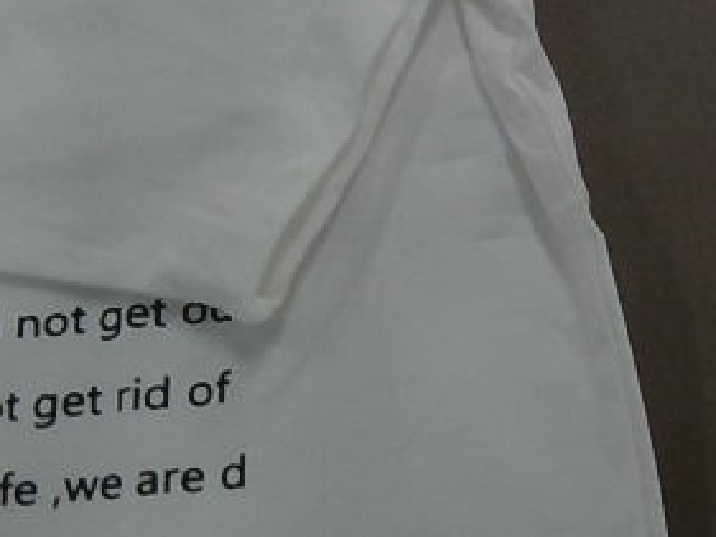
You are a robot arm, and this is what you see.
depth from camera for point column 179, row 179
about 33.2 cm
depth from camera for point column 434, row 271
about 31.2 cm
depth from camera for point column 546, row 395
about 29.4 cm
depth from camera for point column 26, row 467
about 31.6 cm
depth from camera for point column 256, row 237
about 32.3 cm
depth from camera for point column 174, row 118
about 33.9 cm
